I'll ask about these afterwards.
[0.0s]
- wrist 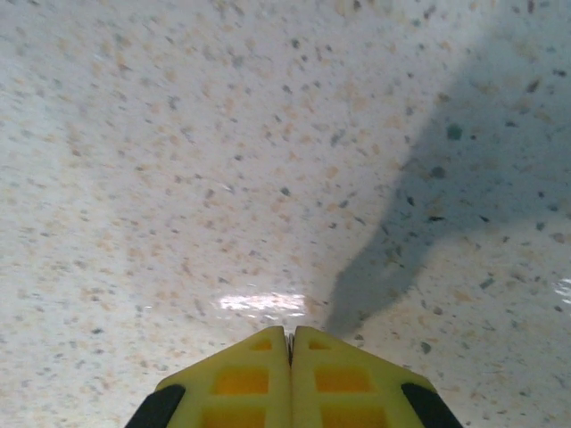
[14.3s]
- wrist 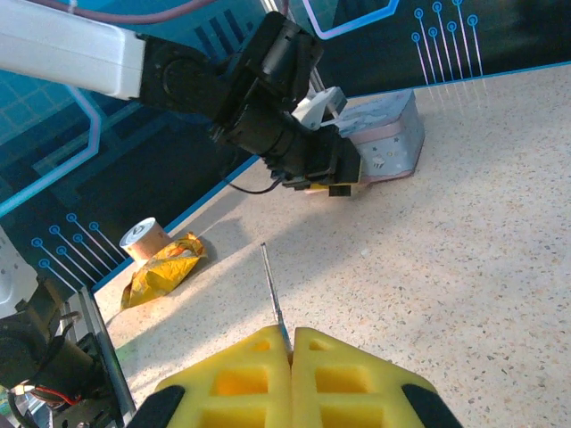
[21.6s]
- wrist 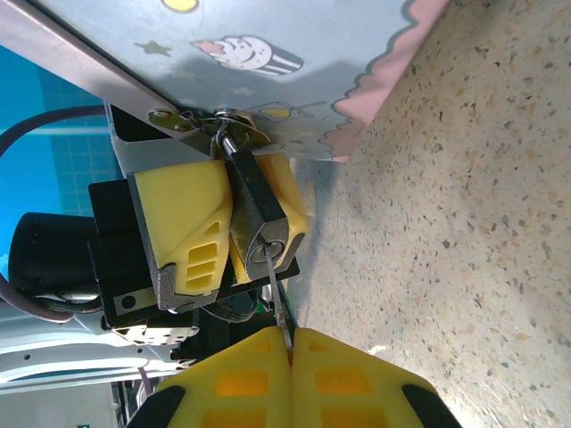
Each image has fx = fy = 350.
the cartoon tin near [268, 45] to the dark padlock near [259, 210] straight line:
41 millimetres
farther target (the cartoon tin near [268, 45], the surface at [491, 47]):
the surface at [491, 47]
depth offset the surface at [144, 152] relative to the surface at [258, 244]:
73 millimetres
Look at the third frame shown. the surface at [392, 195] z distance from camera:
173 millimetres
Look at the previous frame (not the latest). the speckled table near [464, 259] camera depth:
319 millimetres
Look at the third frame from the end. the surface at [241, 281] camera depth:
113 millimetres
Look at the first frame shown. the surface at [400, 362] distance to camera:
98 millimetres
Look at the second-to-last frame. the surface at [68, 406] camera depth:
404 millimetres
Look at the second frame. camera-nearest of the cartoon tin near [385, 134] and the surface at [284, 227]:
the cartoon tin near [385, 134]
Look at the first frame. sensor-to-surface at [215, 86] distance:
104 millimetres
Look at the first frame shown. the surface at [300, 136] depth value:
98 millimetres
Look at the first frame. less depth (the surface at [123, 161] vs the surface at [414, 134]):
the surface at [414, 134]
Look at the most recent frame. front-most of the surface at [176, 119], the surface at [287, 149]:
the surface at [176, 119]
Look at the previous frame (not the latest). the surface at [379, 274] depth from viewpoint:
355 millimetres
